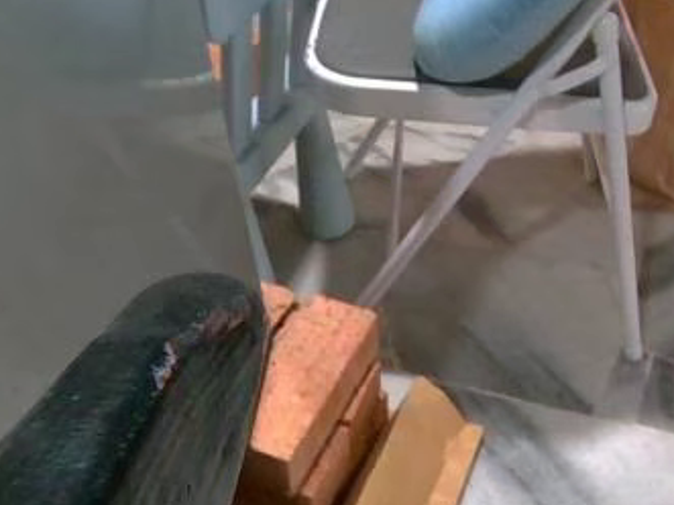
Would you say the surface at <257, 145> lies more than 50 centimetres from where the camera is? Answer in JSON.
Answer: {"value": true}
